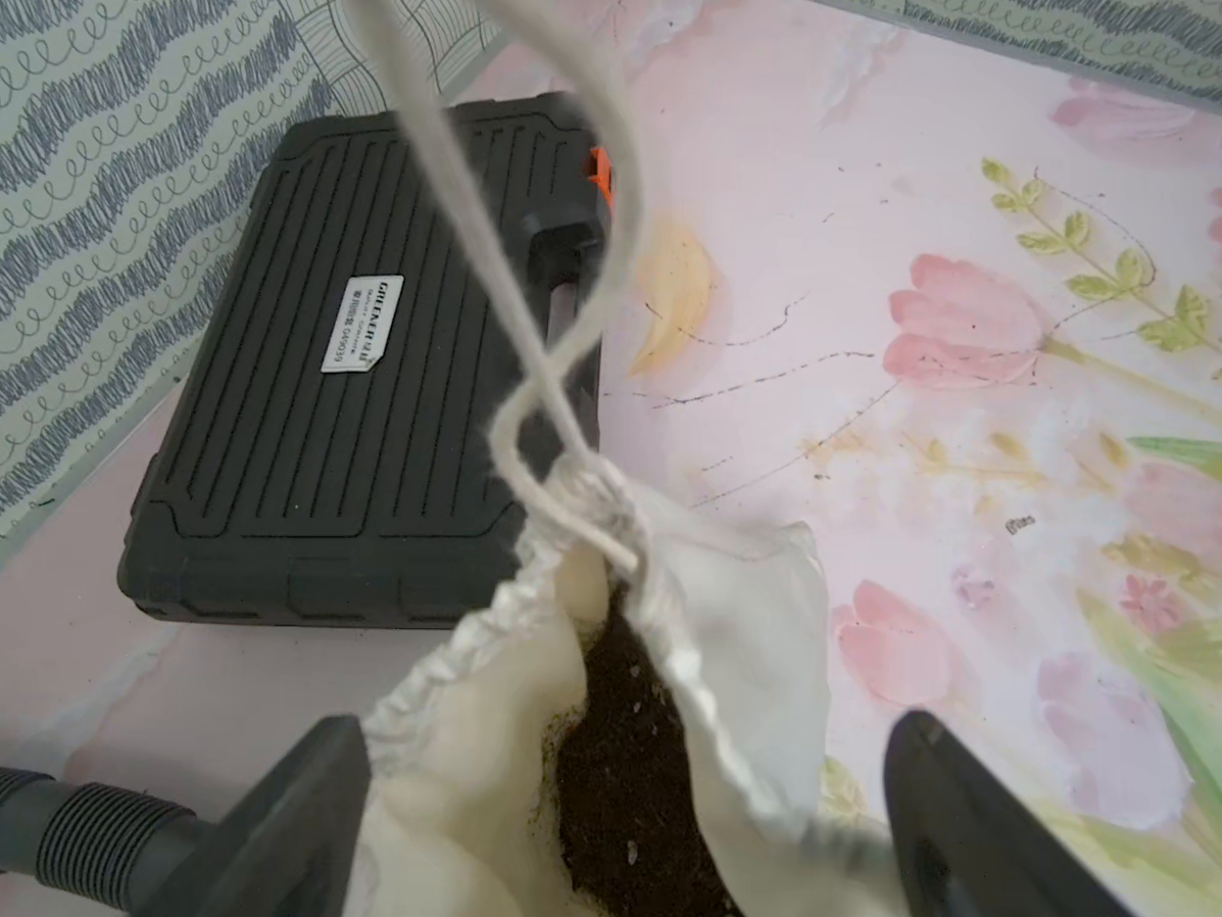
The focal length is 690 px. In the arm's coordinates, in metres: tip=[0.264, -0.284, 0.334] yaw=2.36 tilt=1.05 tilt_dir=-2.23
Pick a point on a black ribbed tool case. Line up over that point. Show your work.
Black ribbed tool case: pixel (322, 503)
Where the gripper would land: (749, 811)
Gap right in the image ≈ -0.226 m
Gap up in the image ≈ 0.141 m
Image right, in the arm's axes = (cos(yaw), sin(yaw)) = (cos(2.36), sin(2.36)) = (-0.710, 0.704)
Image up, in the arm's axes = (-sin(yaw), cos(yaw)) = (-0.704, -0.710)
Move = gap right * image right + gap up * image up = -0.226 * (-0.710, 0.704) + 0.141 * (-0.704, -0.710) = (0.061, -0.259) m
Goal = tip + move = (0.264, -0.284) + (0.061, -0.259) = (0.325, -0.543) m
Distance to move = sqrt(0.061^2 + (-0.259)^2) = 0.266 m
Lined up to begin with (within 0.02 m)? 0.266 >= 0.02, so no
